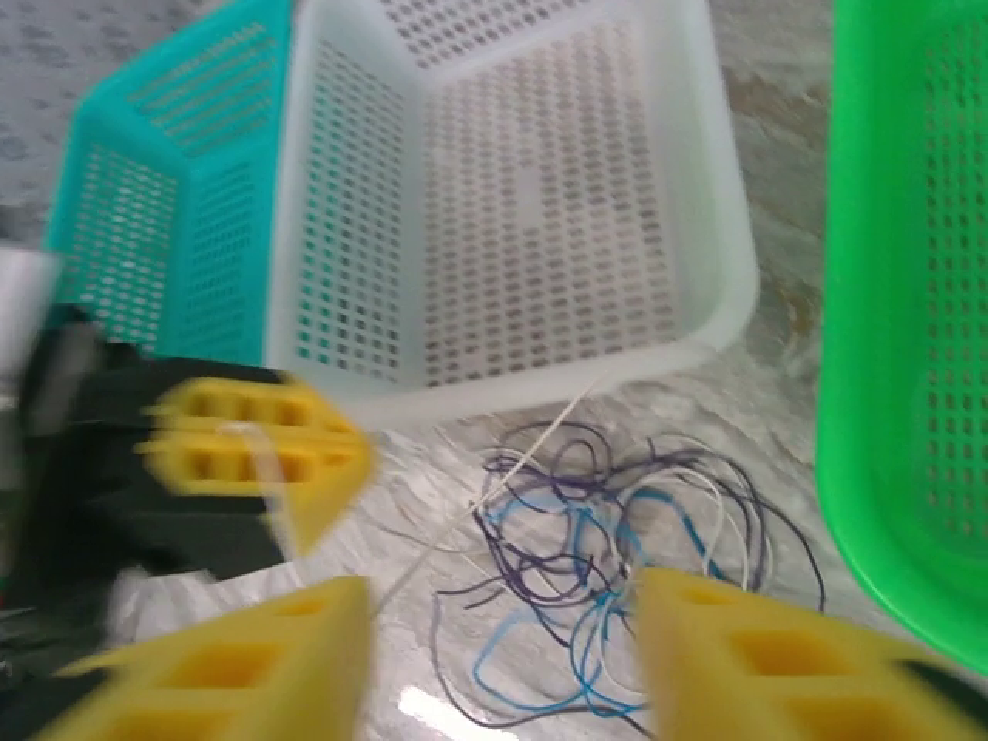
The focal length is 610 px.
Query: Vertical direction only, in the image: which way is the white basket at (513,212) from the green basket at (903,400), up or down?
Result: up
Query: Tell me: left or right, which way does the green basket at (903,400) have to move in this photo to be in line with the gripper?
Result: left
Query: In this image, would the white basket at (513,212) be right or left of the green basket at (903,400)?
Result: left
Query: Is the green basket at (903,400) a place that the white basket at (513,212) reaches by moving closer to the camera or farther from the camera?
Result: closer
